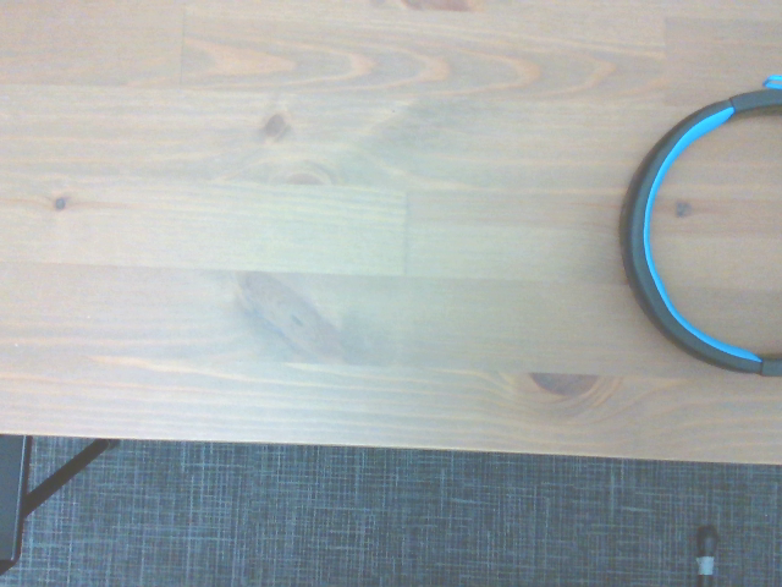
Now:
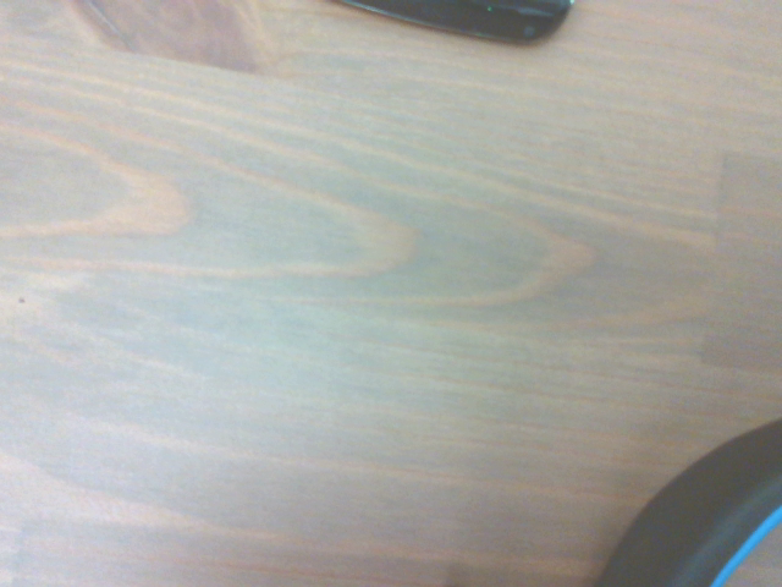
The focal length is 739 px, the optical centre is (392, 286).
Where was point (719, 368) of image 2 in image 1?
[672, 107]
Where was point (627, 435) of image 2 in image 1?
[634, 140]
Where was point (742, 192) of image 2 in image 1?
[676, 31]
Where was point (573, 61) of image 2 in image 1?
out of view
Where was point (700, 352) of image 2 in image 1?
[663, 102]
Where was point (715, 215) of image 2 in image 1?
[665, 42]
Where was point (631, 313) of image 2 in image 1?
[631, 89]
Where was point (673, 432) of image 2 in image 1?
[654, 136]
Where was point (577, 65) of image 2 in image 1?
out of view
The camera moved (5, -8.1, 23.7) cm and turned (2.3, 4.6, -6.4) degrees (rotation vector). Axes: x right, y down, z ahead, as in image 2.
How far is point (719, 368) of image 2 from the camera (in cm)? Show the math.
Same point in image 1: (672, 107)
Lens distortion: small
Without the rotation = (672, 107) rotated by (-2.3, -4.6, 6.4) degrees = (620, 170)
Parallax in y = 170 - 368 = -198 px
Pixels from centre = 170 - 286 = -116 px
Depth = (focal length * move down - pixels from centre * move ahead) / parallax = (739 * (-8.1) - (-116) * 23.7) / (-198) = (-5985.9 - (-2749.2)) / (-198) = -3236.7 / (-198) = 16.3 cm
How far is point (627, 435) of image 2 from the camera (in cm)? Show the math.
Same point in image 1: (634, 140)
Lens distortion: small
Without the rotation = (634, 140) rotated by (-2.3, -4.6, 6.4) degrees = (581, 197)
Parallax in y = 197 - 435 = -238 px
Pixels from centre = 197 - 286 = -89 px
Depth = (focal length * move down - pixels from centre * move ahead) / parallax = (739 * (-8.1) - (-89) * 23.7) / (-238) = (-5985.9 - (-2109.3)) / (-238) = -3876.6 / (-238) = 16.3 cm
